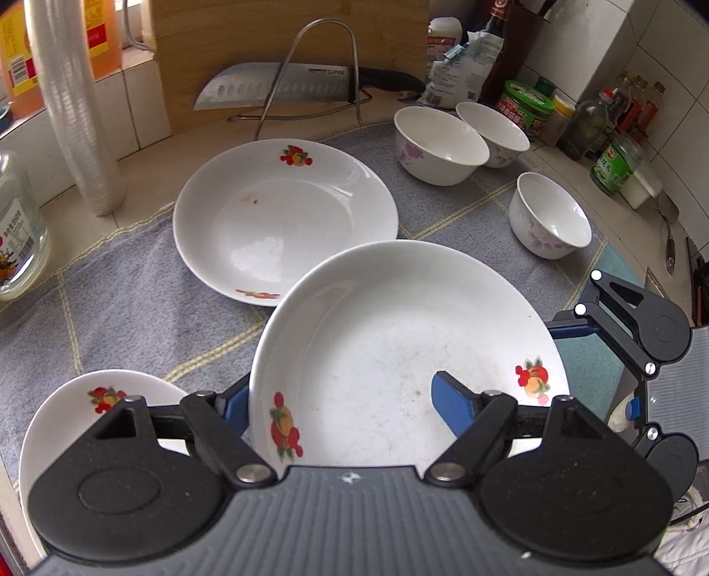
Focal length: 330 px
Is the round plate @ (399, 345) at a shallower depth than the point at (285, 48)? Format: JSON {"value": true}
